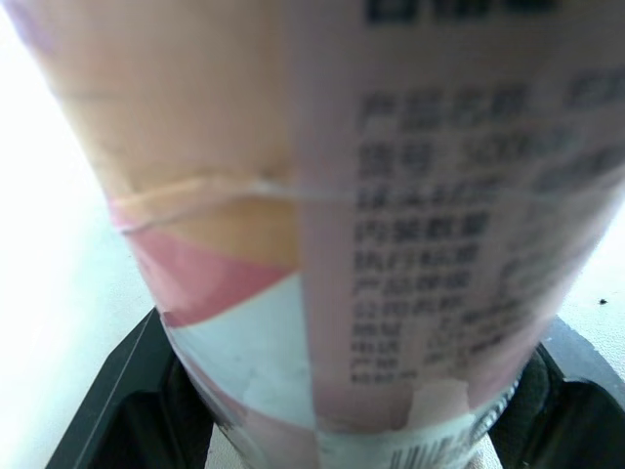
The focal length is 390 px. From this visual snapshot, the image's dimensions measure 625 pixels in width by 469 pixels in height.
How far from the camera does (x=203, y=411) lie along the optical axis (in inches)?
2.79

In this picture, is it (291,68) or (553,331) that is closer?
(291,68)

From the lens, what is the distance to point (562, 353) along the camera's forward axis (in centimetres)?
6.3

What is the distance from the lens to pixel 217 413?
0.07 meters

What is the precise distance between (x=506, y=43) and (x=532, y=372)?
2.12 inches

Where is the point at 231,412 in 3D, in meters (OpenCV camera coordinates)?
(-0.013, 0.029, 0.063)

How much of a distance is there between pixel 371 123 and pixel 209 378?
0.152 ft

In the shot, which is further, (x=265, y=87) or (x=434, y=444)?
(x=434, y=444)

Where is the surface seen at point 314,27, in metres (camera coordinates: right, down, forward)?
(0.000, -0.018, 0.034)

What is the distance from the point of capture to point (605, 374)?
0.199 feet

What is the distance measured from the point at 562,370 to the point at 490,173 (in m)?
0.04

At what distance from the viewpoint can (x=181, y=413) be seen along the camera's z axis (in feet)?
0.21

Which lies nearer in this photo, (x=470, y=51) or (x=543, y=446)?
(x=470, y=51)

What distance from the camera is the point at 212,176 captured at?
0.141 feet

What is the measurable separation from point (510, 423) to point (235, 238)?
0.06m

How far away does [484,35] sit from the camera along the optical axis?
3.5 cm

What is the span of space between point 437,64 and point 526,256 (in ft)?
0.09

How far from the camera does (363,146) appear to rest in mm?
39

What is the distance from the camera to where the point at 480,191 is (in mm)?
42

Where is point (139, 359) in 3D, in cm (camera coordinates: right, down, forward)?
(-2.9, 2.1, 6.4)

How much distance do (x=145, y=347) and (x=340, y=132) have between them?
0.05m
